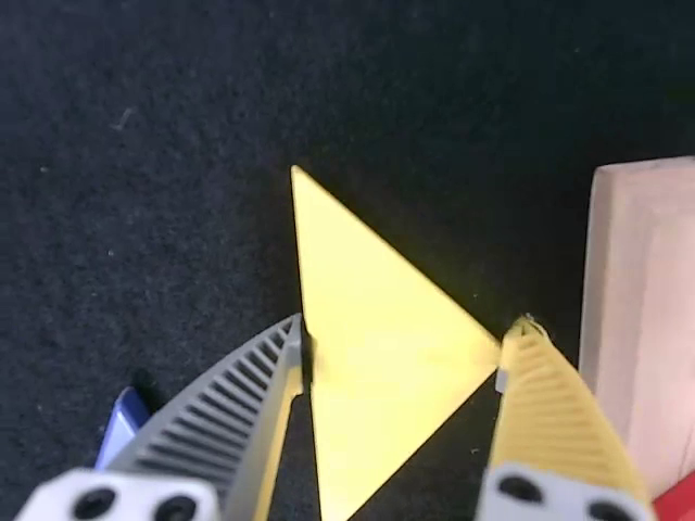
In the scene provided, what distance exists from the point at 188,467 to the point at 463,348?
0.064 m

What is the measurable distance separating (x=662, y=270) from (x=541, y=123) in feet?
0.129

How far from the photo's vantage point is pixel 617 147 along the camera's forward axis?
0.330 feet

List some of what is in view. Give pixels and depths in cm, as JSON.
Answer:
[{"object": "yellow triangle", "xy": [358, 294], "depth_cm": 11.0}]

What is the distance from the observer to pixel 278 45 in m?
0.095

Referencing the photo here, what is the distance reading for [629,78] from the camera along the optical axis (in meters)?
0.096

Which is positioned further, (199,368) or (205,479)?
(199,368)

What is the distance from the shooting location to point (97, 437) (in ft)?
0.423

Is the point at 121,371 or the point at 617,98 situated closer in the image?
the point at 617,98

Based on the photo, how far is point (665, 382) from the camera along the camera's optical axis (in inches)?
4.37

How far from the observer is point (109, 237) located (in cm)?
11.0

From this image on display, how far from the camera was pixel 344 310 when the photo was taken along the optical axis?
0.112 metres

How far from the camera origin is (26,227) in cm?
10.9

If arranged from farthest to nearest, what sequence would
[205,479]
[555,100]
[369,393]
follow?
[369,393] → [555,100] → [205,479]

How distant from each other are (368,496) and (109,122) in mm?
111

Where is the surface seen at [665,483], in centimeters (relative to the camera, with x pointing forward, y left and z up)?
(12.4, -8.3, -5.8)

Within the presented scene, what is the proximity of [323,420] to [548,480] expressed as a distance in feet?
0.199

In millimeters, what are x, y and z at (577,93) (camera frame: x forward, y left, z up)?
(97, -47, 31)
